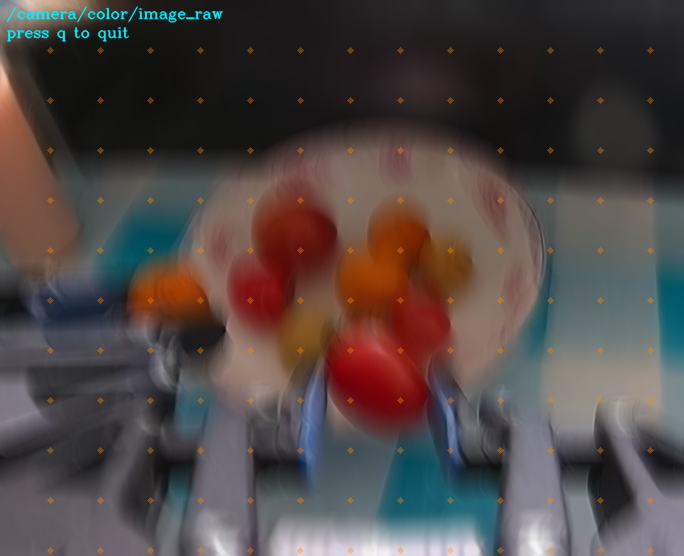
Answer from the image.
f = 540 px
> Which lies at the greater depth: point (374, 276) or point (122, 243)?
point (122, 243)
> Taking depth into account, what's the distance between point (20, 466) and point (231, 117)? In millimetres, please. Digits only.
292
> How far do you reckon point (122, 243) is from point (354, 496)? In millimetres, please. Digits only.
235
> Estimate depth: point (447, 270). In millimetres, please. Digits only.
248
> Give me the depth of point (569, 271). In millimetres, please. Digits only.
262
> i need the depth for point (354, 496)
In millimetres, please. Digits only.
215
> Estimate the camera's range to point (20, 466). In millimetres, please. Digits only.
77
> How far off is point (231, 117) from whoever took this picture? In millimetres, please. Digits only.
335
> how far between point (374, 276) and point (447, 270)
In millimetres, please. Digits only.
35
